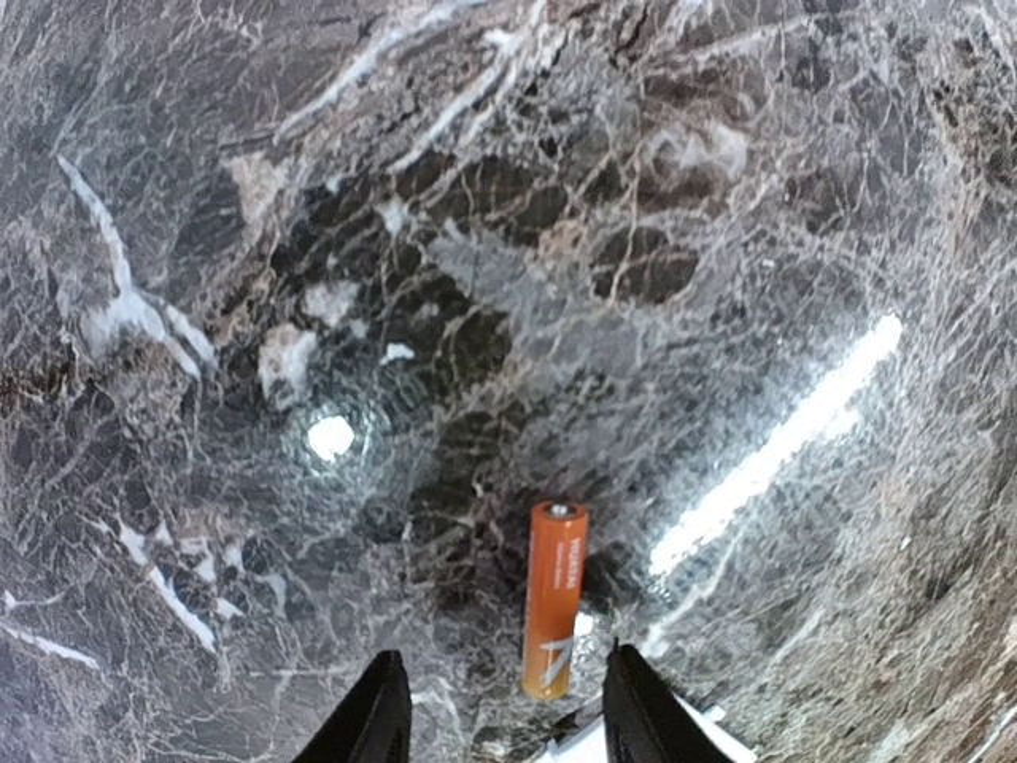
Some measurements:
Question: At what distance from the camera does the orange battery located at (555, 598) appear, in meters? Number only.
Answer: 0.099

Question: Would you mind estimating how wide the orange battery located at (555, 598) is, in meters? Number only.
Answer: 0.010

